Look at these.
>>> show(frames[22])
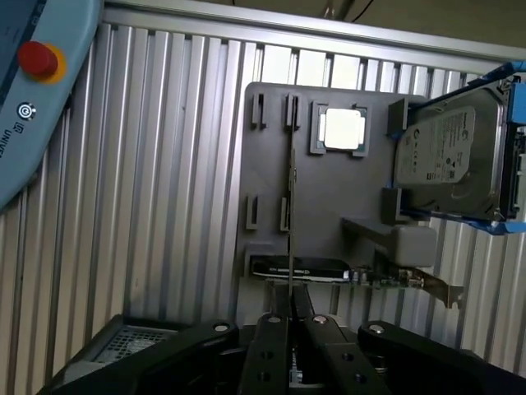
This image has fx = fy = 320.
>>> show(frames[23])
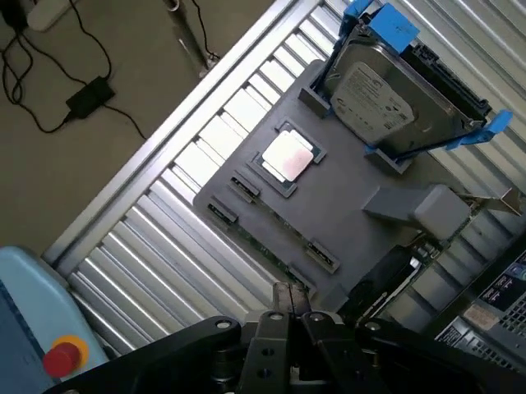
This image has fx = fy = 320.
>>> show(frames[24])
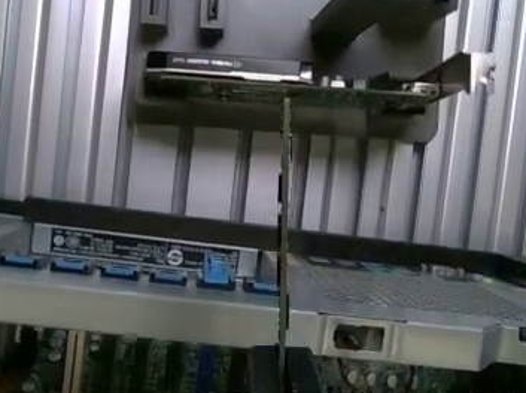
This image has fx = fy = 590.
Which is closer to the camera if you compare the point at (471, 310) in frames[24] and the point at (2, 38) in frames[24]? The closer one is the point at (471, 310) in frames[24].
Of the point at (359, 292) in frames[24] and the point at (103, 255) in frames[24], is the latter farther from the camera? yes
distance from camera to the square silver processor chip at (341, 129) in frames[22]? It's roughly 347 millimeters from the lens.
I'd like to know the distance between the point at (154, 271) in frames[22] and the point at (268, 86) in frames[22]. roughly 243 millimeters
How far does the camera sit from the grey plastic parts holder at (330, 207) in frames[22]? 363 millimeters from the camera.
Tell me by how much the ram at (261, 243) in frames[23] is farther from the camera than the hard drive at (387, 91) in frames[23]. 123 millimeters more distance.
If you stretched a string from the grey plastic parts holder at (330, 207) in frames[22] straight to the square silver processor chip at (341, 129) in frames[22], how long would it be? Close to 85 millimeters.
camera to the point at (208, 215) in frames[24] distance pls Roughly 390 millimeters.
